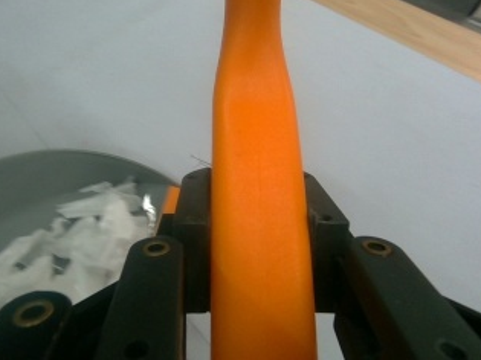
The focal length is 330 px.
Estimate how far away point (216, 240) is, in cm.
8.0
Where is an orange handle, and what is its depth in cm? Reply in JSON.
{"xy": [260, 261], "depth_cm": 7.5}
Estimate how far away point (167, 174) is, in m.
0.239
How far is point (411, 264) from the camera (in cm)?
6.6
